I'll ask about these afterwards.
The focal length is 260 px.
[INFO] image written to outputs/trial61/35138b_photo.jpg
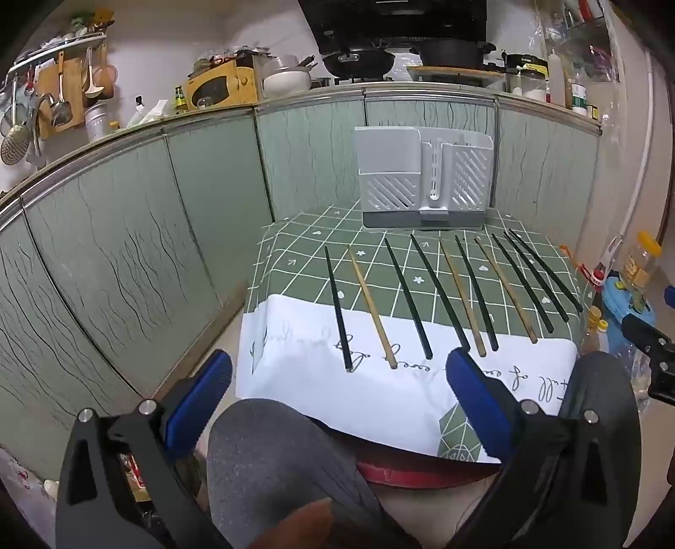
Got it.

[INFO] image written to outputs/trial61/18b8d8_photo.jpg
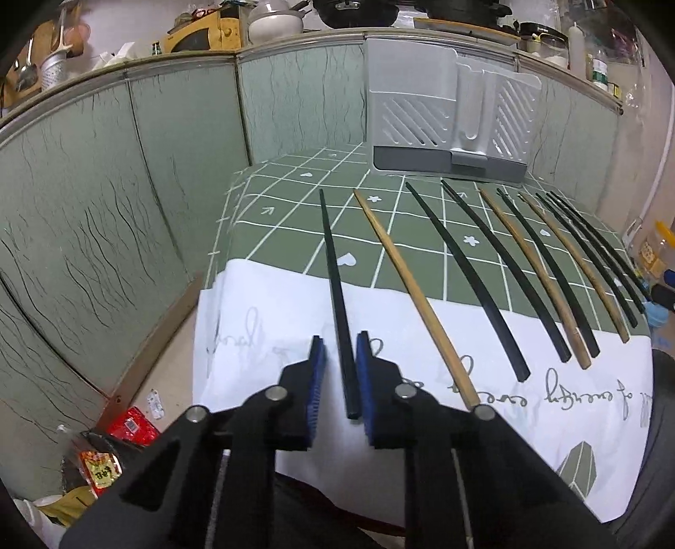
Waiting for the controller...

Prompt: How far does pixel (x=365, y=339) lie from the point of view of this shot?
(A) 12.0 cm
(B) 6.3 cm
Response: (A) 12.0 cm

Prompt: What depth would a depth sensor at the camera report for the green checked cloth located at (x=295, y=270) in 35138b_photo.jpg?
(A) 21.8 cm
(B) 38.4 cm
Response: (B) 38.4 cm

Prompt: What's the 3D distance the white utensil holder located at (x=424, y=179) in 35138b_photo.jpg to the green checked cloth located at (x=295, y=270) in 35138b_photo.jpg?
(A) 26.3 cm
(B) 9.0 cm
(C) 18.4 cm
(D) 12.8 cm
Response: (A) 26.3 cm

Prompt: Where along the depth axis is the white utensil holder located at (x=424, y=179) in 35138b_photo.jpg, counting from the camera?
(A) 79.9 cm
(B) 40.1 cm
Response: (B) 40.1 cm

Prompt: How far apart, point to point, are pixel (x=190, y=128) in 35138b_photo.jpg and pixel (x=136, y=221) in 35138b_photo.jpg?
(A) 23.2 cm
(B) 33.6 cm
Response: (B) 33.6 cm

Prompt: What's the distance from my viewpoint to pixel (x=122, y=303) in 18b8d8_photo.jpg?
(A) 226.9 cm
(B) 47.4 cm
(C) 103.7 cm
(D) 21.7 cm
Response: (B) 47.4 cm

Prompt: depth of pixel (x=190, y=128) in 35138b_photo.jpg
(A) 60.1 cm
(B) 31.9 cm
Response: (A) 60.1 cm

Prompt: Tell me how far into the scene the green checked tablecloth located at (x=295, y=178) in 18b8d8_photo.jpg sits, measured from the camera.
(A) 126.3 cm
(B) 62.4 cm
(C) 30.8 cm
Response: (C) 30.8 cm

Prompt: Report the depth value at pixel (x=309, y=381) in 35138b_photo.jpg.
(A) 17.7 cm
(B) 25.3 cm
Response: (B) 25.3 cm

